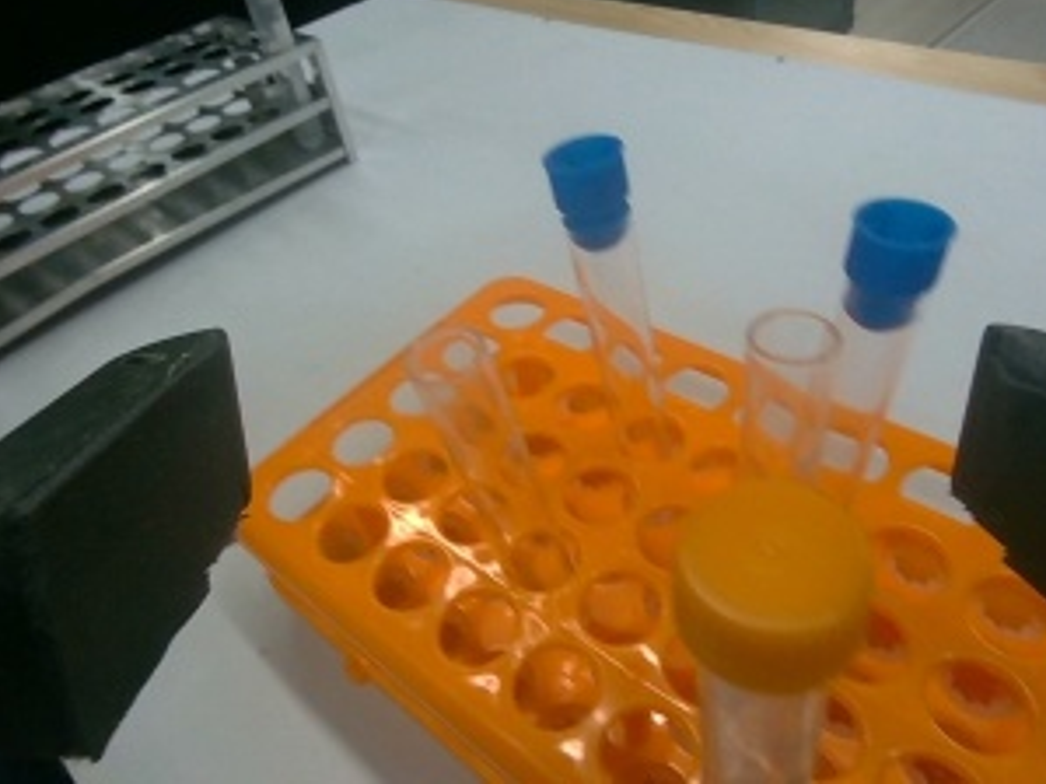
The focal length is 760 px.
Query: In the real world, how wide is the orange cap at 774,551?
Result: 1.9 centimeters
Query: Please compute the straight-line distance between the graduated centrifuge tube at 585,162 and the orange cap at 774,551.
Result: 9.5 centimeters
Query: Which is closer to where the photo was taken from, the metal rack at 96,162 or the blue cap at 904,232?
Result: the blue cap
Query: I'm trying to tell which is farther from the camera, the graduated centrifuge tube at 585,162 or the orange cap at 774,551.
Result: the graduated centrifuge tube
